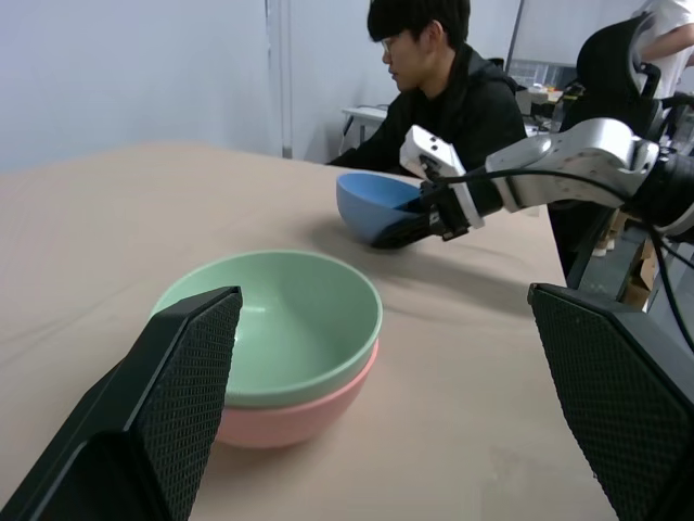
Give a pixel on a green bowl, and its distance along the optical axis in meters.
<272, 319>, 0.315 metres
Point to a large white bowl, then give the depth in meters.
Not in frame.
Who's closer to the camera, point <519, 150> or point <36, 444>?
Point <36, 444>.
